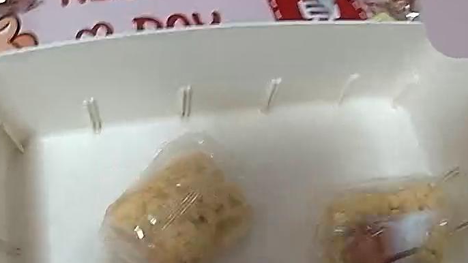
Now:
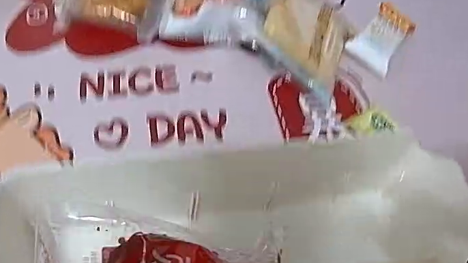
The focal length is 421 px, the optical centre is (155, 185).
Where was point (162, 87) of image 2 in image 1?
out of view
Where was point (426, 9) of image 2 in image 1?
out of view
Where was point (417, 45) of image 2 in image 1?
out of view
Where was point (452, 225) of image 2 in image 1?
out of view
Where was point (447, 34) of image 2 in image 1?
out of view
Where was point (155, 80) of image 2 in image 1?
out of view
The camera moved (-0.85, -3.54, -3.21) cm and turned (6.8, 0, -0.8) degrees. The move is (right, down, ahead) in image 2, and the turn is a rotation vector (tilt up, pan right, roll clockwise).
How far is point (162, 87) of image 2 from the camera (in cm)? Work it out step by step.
Match in image 1: out of view, so can't triangulate
Estimated depth ≈ 38.2 cm
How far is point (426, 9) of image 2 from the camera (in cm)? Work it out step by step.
Match in image 1: out of view, so can't triangulate
Estimated depth ≈ 46.1 cm
